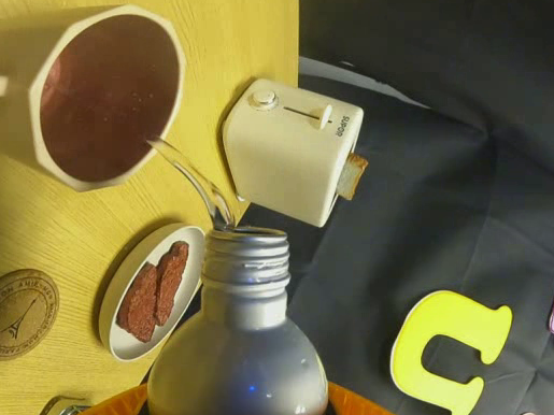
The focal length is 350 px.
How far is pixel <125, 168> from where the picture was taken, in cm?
About 13.3cm.
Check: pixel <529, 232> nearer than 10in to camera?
No.
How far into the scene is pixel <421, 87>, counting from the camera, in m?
About 0.875m.
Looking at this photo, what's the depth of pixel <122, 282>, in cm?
About 30.3cm.
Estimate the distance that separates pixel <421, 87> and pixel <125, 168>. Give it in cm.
About 95.0cm.
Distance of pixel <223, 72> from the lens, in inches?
About 15.4in.
